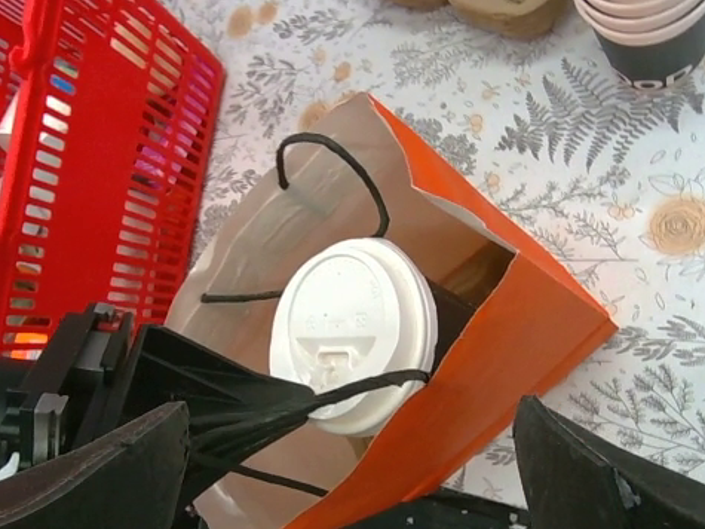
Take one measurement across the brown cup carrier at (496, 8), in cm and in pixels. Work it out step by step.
True size ≈ 8.2 cm
Edge pixels: (456, 8), (563, 8)
Size in the image = 563 - 456 = 107 px
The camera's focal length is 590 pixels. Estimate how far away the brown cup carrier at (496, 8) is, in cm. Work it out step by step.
Distance = focal length · true size / size in the image = 590 · 8.2 / 107 = 45.2 cm
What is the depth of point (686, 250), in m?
0.426
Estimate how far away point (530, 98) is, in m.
0.495
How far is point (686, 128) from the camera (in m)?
0.432
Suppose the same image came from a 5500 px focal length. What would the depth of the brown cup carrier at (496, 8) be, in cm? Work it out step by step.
Distance = focal length · true size / size in the image = 5500 · 8.2 / 107 = 421.5 cm
